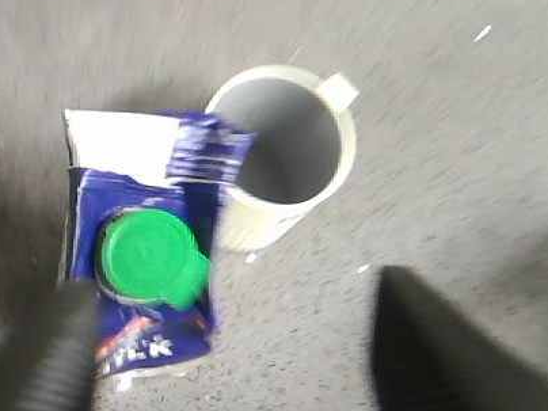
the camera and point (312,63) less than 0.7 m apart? yes
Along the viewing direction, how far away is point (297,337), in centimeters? It's roughly 43.3 cm from the lens.
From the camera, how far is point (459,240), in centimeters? Maybe 47.9 cm.
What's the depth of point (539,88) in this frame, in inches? Depth: 21.1 in.
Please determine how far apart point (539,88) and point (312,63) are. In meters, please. Approximately 0.186 m.
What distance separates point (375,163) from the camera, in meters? Point (375,163) sits about 0.486 m away.
